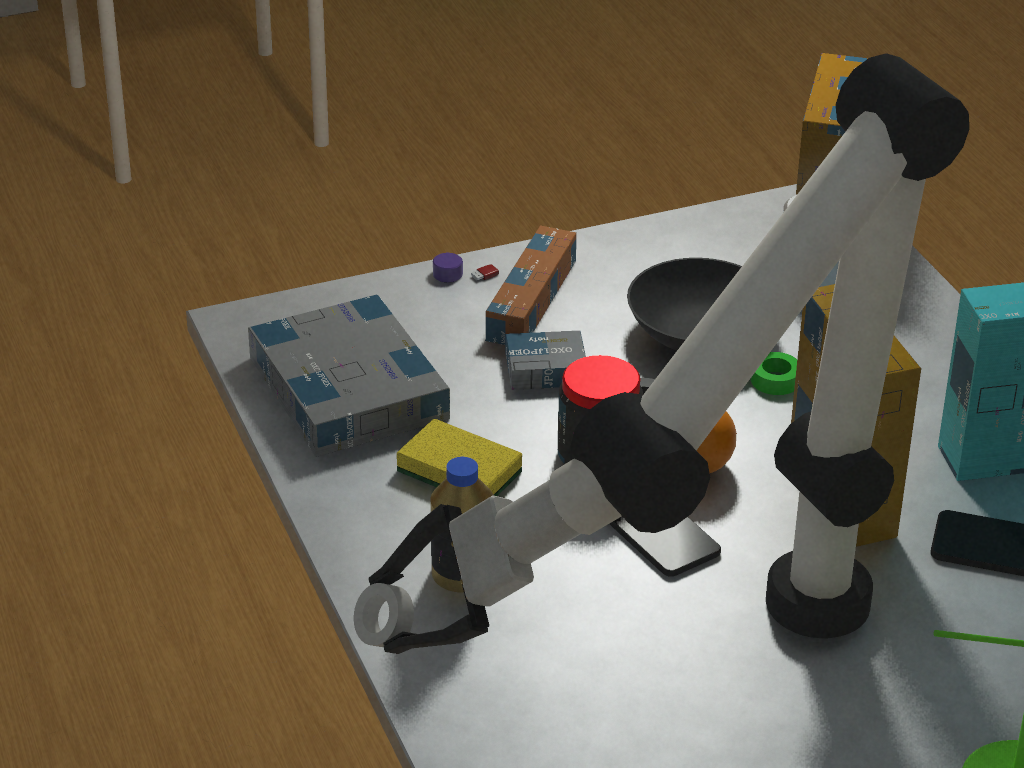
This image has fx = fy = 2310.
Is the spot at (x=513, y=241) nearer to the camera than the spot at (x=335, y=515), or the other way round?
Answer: the spot at (x=335, y=515)
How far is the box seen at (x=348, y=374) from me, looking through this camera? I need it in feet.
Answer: 8.1 ft
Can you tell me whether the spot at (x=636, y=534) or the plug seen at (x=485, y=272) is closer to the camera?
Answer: the spot at (x=636, y=534)
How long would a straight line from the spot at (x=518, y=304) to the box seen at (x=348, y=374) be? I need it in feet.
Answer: 0.7 ft
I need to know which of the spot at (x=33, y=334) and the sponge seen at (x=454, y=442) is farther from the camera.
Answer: the spot at (x=33, y=334)
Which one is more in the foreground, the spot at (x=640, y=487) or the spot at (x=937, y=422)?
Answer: the spot at (x=640, y=487)
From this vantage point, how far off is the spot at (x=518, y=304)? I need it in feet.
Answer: 8.5 ft
